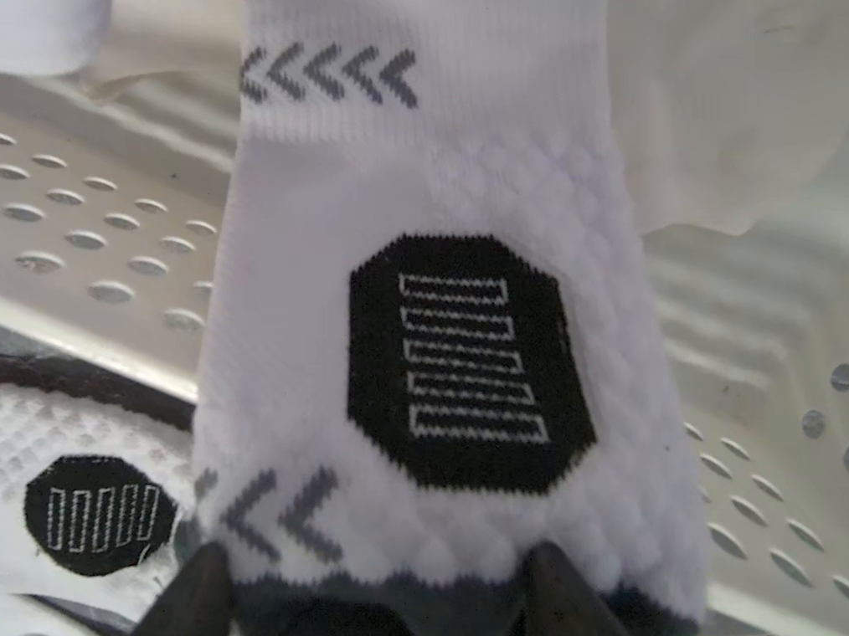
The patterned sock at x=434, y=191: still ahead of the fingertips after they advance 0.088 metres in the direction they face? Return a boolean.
False
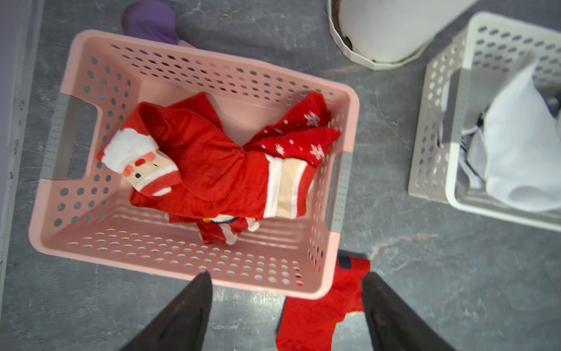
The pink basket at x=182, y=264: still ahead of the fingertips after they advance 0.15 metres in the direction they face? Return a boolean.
False
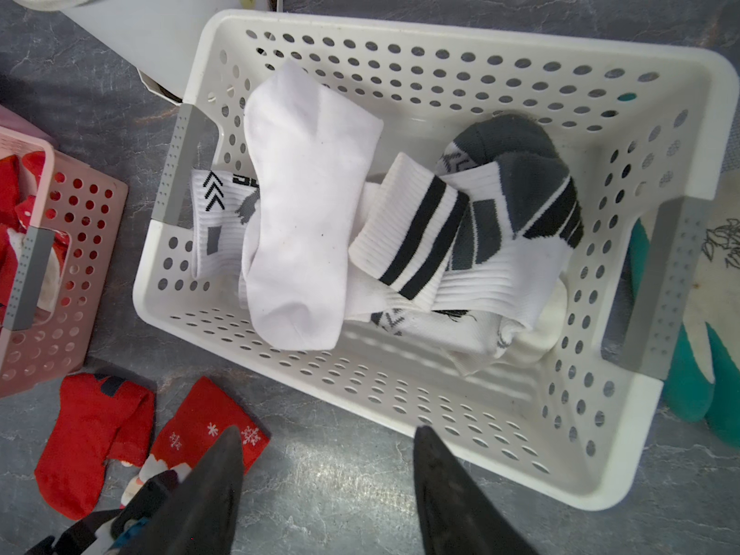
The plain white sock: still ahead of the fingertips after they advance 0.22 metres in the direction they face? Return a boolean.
False
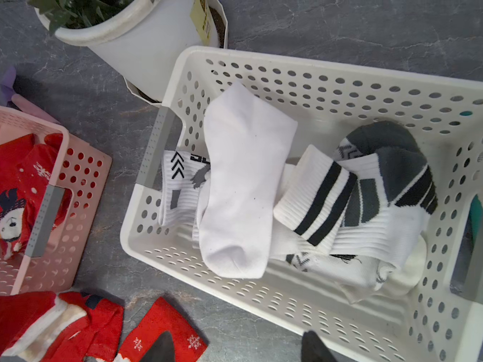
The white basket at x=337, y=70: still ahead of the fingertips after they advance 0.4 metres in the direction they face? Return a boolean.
False
